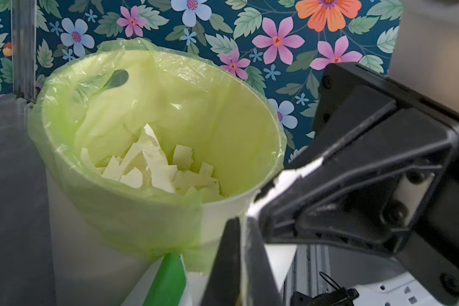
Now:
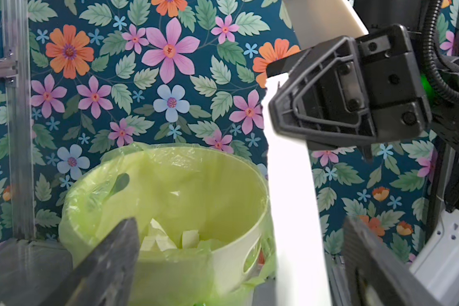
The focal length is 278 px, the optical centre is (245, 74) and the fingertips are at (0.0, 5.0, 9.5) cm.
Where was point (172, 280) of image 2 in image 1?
[150, 221]
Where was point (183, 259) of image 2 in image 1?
[167, 204]
